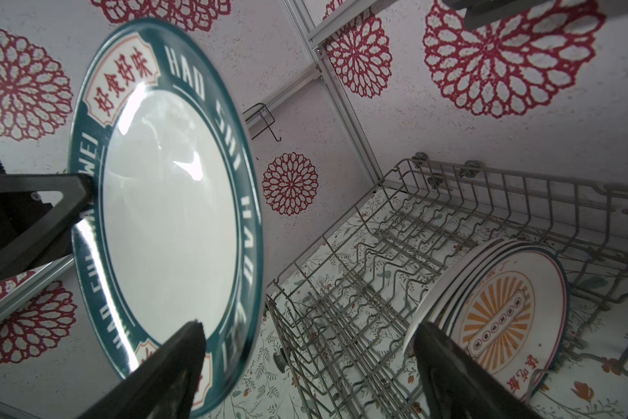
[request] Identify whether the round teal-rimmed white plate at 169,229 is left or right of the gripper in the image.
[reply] Left.
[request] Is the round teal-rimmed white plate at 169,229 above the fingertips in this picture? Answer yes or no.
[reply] Yes.
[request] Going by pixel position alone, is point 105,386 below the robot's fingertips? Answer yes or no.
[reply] Yes.
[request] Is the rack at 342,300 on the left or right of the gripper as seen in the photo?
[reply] Right.
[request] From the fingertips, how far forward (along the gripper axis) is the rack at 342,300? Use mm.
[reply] 295mm.
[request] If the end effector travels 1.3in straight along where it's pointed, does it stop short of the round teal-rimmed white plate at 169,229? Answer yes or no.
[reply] Yes.
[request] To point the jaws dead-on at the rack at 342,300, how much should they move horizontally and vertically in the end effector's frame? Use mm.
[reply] Right 71mm, then down 315mm.
